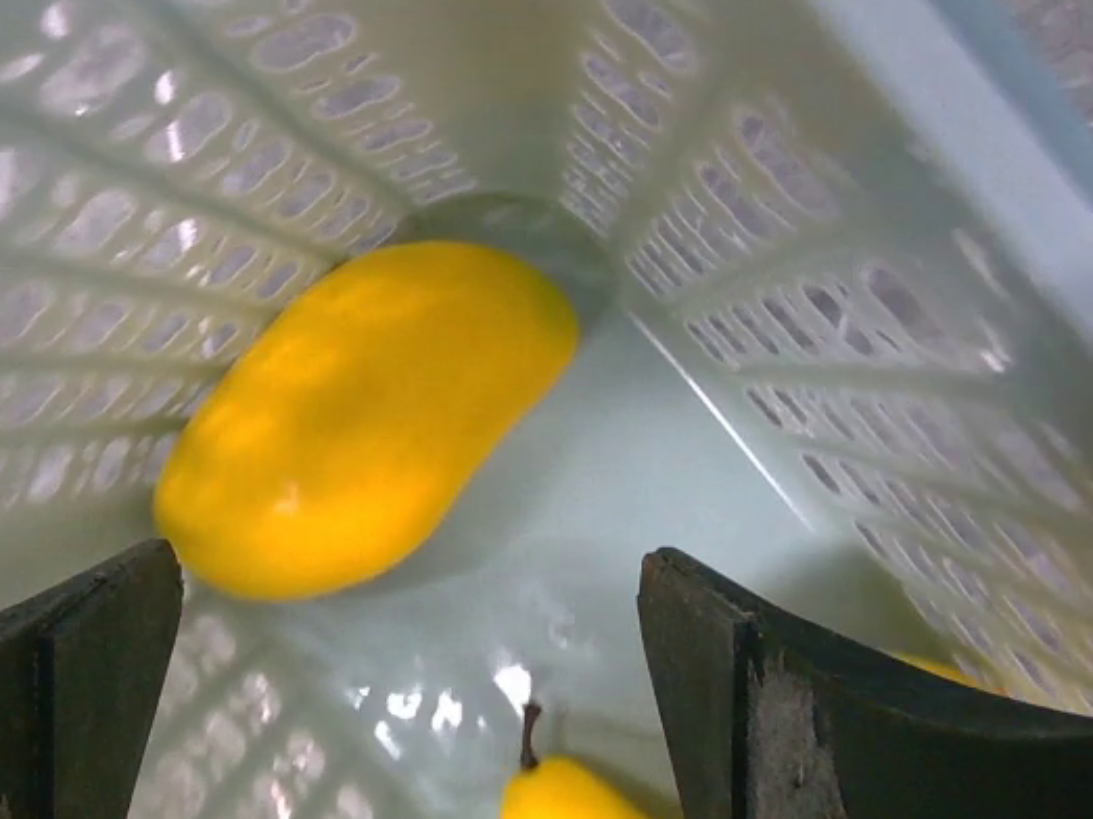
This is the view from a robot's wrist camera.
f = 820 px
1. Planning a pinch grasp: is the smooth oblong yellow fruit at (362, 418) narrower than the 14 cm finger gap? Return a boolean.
true
